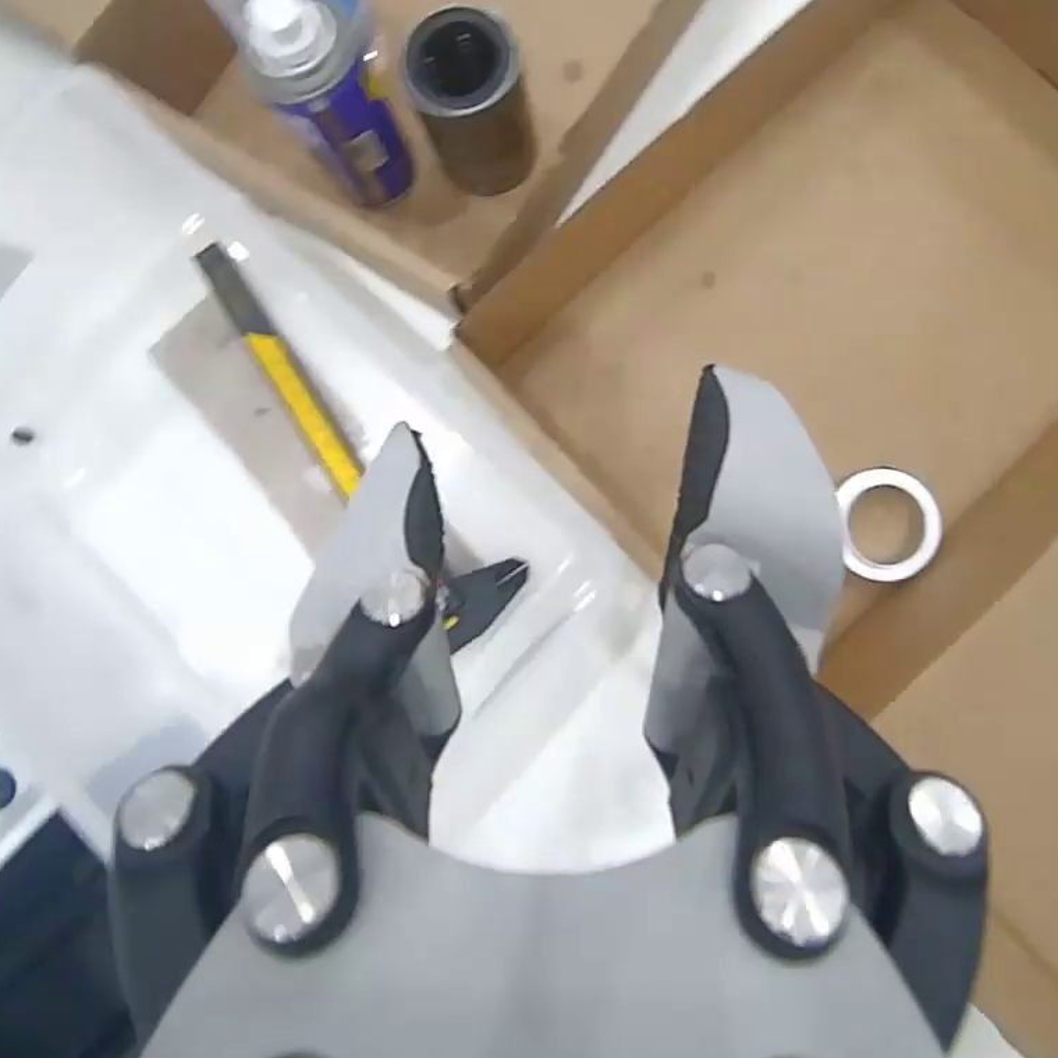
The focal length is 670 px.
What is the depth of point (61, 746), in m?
0.233
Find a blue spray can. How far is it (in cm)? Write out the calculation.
Position in the image: (316, 71)
Edges: (291, 126), (374, 55)
Size in pixels = sqrt((374 - 291)**2 + (126 - 55)**2) = 109 px
True size ~ 4.3 cm
Depth = focal length * true size / size in pixels = 670 * 4.3 / 109 = 26.4 cm
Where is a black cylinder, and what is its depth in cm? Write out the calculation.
Position in the image: (465, 71)
Edges: (442, 8), (502, 190)
Size in pixels = sqrt((502 - 442)**2 + (190 - 8)**2) = 192 px
True size ~ 7.9 cm
Depth = focal length * true size / size in pixels = 670 * 7.9 / 192 = 27.6 cm
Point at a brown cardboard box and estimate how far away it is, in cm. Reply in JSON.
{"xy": [1028, 255], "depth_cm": 31.1}
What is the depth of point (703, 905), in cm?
5.8
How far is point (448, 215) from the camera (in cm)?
33.3
